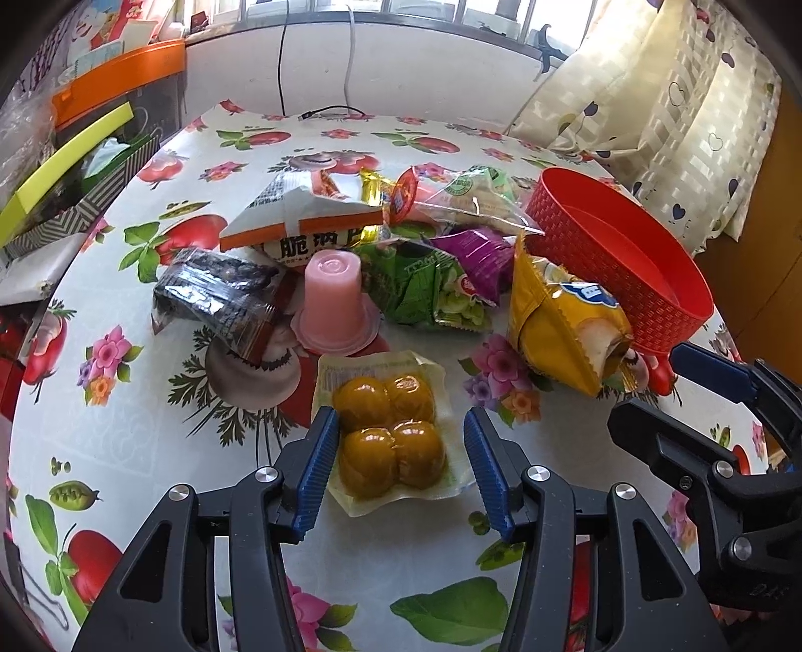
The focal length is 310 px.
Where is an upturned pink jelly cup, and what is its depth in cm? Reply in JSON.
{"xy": [334, 301], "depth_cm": 13.9}
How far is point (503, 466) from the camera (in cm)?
8.1
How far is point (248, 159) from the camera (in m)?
0.293
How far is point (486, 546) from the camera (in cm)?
11.0
